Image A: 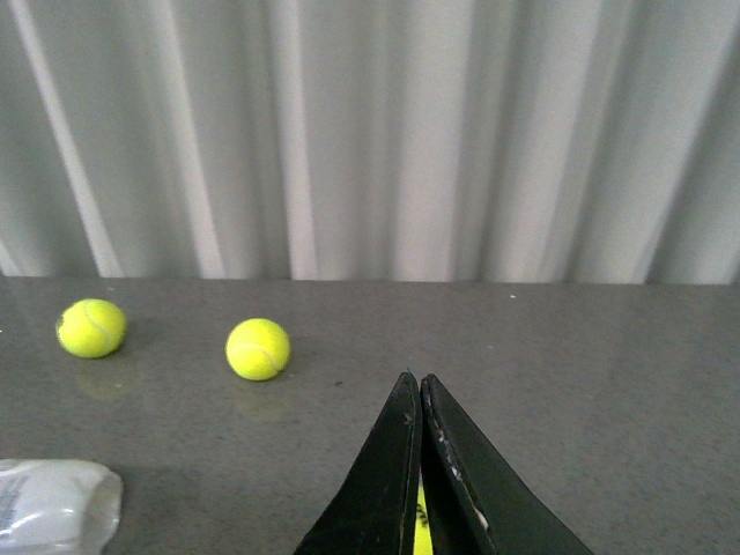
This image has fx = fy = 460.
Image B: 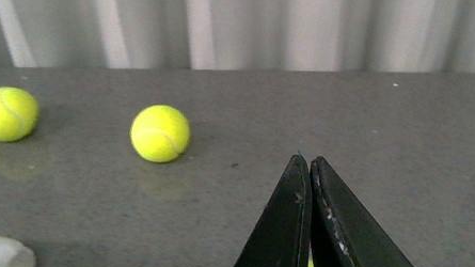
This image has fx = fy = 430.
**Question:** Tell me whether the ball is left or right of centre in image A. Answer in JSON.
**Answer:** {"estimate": "left"}

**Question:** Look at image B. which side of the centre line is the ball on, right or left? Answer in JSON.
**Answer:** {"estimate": "left"}

